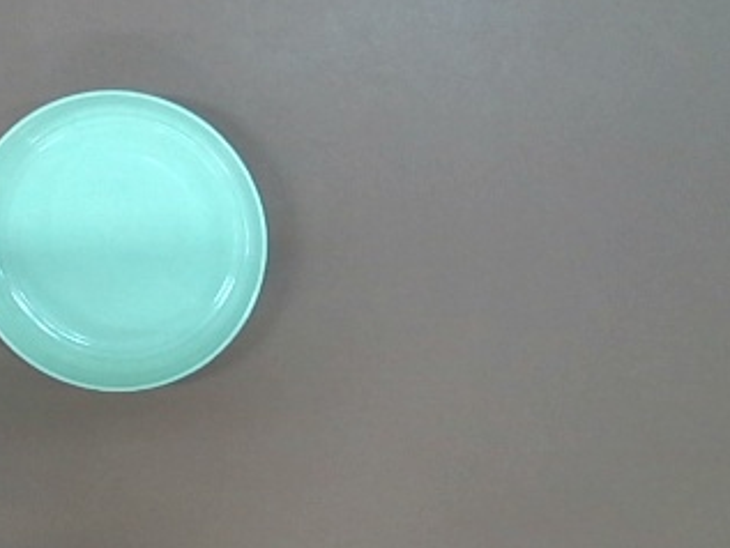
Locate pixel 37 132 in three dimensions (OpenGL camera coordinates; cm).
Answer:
(-21.2, 9.2, -55.5)

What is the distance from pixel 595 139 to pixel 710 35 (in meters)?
0.097

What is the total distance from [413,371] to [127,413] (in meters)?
0.201

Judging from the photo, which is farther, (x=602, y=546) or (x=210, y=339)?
(x=602, y=546)

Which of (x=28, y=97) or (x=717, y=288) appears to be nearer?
(x=28, y=97)

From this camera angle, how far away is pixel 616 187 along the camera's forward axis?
2.042ft

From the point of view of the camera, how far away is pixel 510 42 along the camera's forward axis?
596 millimetres

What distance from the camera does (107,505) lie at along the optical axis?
62.0 cm

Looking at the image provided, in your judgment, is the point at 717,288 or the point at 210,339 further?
the point at 717,288

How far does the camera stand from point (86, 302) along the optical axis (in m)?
0.588

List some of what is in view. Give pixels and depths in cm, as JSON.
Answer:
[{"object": "mint plate", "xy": [113, 242], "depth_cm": 58.3}]

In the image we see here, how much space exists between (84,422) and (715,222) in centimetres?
45.2

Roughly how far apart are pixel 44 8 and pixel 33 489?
0.334 m

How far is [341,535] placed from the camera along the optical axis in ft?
2.115

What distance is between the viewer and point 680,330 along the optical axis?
64.6 cm

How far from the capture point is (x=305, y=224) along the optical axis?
60.2 cm

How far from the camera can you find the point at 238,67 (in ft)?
1.896

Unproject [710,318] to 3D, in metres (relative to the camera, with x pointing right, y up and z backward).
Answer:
(0.233, -0.031, -0.647)
